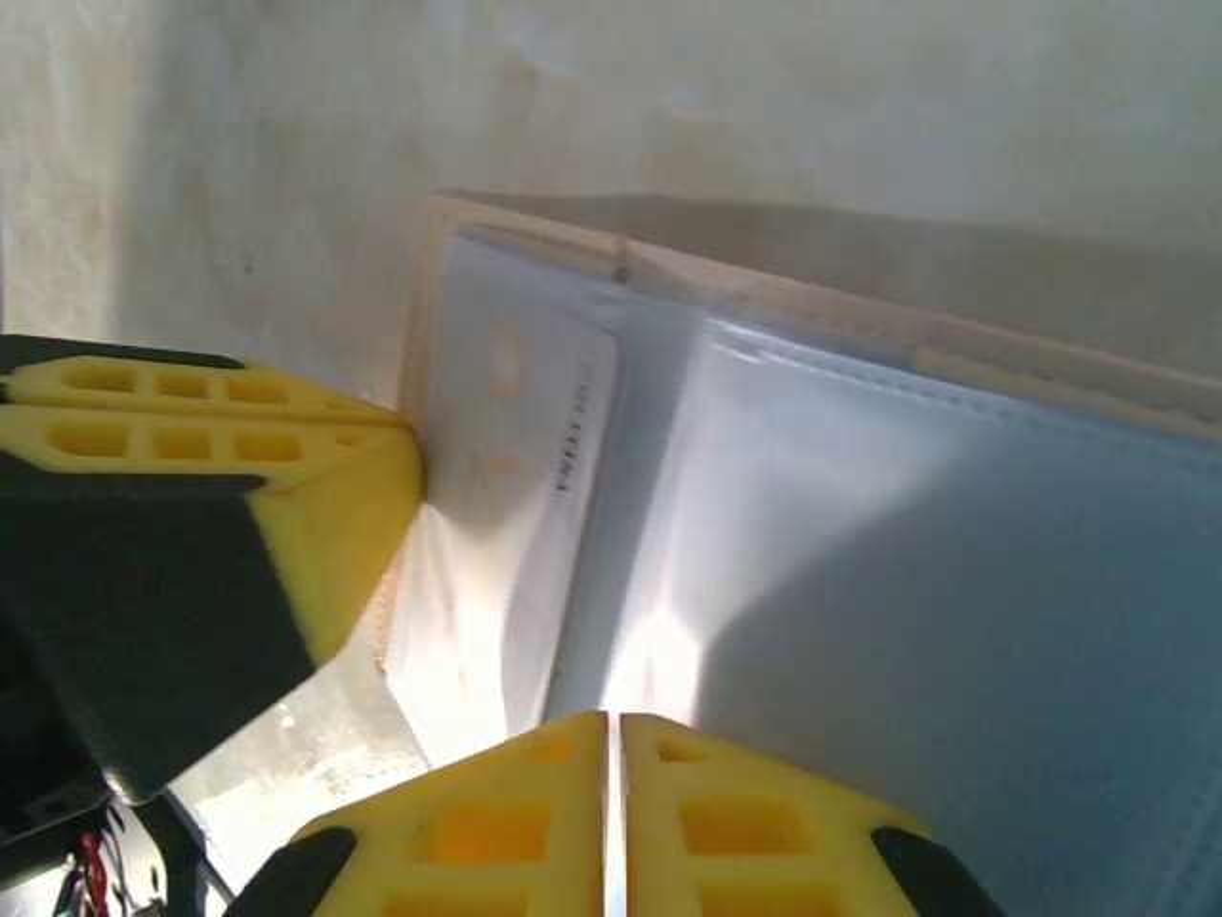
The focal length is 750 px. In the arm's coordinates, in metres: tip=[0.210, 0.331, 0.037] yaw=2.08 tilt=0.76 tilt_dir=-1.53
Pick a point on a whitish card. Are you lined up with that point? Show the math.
Whitish card: pixel (545, 495)
Spot straight below the gripper: (718, 688)
Gap right in the picture ≈ -0.035 m
Gap up in the picture ≈ 0.025 m
Picture right, in the arm's axes = (cos(yaw), sin(yaw)) = (cos(2.08), sin(2.08)) = (-0.487, 0.873)
Picture up, in the arm's axes = (-sin(yaw), cos(yaw)) = (-0.873, -0.487)
Move = gap right × picture right + gap up × picture up = -0.035 × (-0.487, 0.873) + 0.025 × (-0.873, -0.487) = (-0.005, -0.043) m
New position = tip + move = (0.210, 0.331) + (-0.005, -0.043) = (0.205, 0.288) m
Distance to move = √((-0.005)² + (-0.043)²) = 0.043 m
Lined up (within 0.02 m)? 0.043 ≥ 0.02, so no
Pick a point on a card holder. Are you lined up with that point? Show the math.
Card holder: pixel (919, 572)
Spot straight below the gripper: (718, 688)
Gap right in the picture ≈ 0.028 m
Gap up in the picture ≈ 0.023 m
Picture right, in the arm's axes = (cos(yaw), sin(yaw)) = (cos(2.08), sin(2.08)) = (-0.487, 0.873)
Picture up, in the arm's axes = (-sin(yaw), cos(yaw)) = (-0.873, -0.487)
Move = gap right × picture right + gap up × picture up = 0.028 × (-0.487, 0.873) + 0.023 × (-0.873, -0.487) = (-0.034, 0.013) m
New position = tip + move = (0.210, 0.331) + (-0.034, 0.013) = (0.176, 0.344) m
Distance to move = √((-0.034)² + 0.013²) = 0.036 m
Lined up (within 0.02 m)? 0.036 ≥ 0.02, so no
